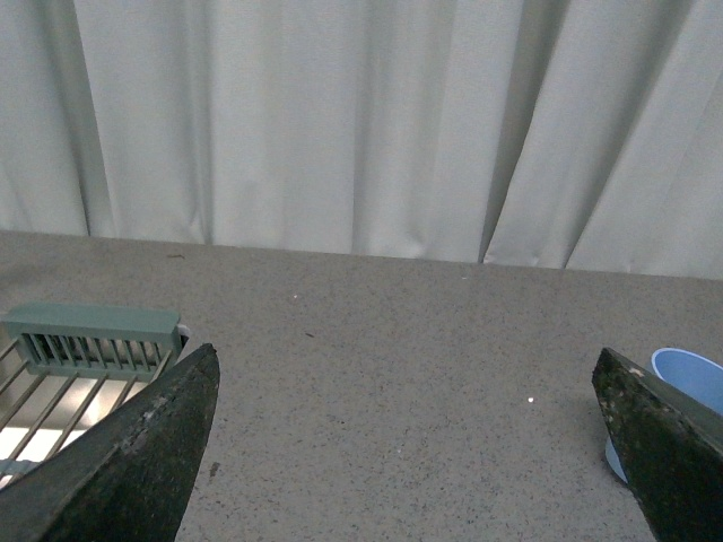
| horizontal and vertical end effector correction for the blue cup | right 272 mm, down 193 mm |
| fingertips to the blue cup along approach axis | 210 mm |
